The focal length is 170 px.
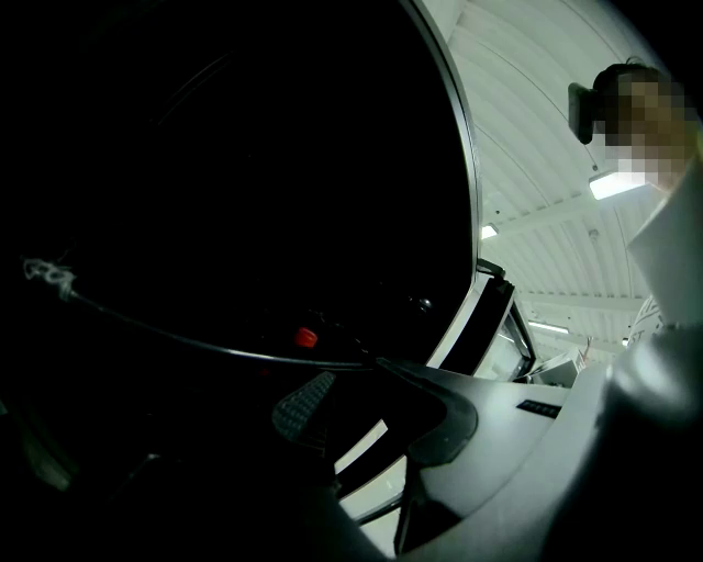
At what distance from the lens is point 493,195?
62.00 inches

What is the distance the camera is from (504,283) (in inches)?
7.64

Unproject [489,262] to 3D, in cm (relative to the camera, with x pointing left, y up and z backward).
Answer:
(-20.8, 2.7, -21.2)

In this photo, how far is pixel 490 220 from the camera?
6.296ft

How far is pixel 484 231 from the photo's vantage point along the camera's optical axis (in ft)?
5.775

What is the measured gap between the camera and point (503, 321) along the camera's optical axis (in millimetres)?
184

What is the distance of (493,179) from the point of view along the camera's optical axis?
139.3cm

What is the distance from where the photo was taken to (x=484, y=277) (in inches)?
120.67

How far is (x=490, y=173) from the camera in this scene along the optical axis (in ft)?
4.485

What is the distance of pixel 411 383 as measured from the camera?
0.076 m
